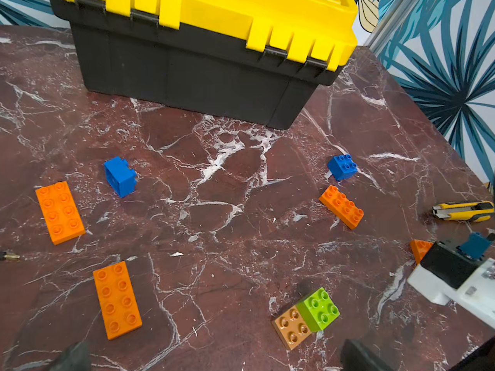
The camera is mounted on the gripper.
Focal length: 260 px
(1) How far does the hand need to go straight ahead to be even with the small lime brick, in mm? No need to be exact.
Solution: 141mm forward.
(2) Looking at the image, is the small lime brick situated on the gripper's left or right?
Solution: My answer: right.
